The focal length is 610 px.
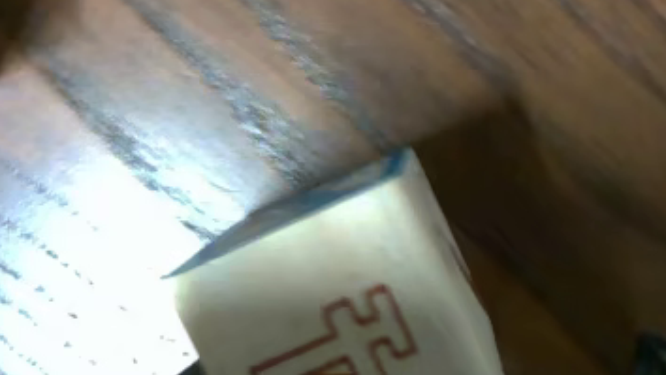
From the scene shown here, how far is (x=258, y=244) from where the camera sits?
0.070 metres

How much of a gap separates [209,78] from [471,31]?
0.136 feet

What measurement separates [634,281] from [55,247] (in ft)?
0.310

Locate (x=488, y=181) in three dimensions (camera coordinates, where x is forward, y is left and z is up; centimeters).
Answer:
(9.4, -2.5, 0.1)

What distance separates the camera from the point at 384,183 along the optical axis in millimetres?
68

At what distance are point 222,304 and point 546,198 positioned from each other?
5.2 cm

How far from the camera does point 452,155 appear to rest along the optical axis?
3.72 inches

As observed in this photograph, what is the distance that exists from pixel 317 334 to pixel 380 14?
49 millimetres

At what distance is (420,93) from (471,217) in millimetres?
21

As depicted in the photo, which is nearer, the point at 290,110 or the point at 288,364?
the point at 288,364

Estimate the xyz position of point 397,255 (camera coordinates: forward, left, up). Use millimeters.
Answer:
(68, -7, -7)

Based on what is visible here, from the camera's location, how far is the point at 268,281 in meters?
0.070

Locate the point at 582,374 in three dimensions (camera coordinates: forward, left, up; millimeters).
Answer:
(97, -41, -31)

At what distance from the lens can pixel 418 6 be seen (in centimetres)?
9.2

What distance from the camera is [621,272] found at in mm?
93

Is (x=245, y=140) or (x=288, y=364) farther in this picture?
(x=245, y=140)

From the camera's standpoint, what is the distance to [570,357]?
0.097m

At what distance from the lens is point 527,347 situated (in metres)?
0.097

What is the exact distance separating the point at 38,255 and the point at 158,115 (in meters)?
0.031

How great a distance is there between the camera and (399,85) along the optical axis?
9.4cm
